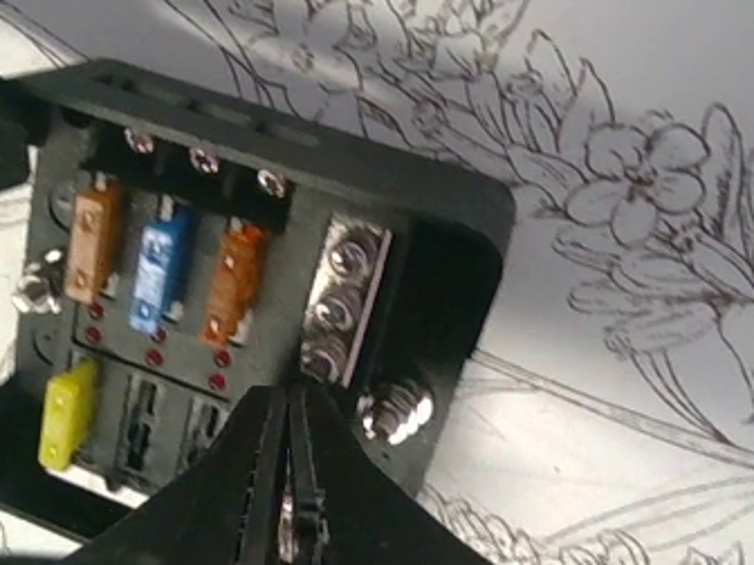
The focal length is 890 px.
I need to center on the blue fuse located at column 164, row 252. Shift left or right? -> Left.
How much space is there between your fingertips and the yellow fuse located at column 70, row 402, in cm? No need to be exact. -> 4 cm.
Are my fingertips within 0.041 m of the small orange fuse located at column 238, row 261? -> Yes.
